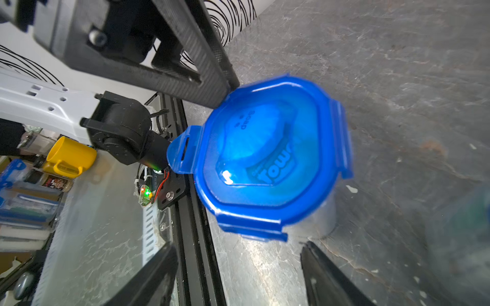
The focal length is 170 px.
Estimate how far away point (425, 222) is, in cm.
15.1
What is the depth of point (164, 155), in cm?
33.9
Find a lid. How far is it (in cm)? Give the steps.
Location: (266, 156)
Edges: (208, 208), (335, 100)
Apparent span = √((335 - 208)² + (208 - 100)²) = 167 px
Actual span ≈ 8.4 cm
Distance = focal length · actual span / apparent span = 170 · 8.4 / 167 = 8.6 cm
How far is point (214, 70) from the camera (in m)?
0.09
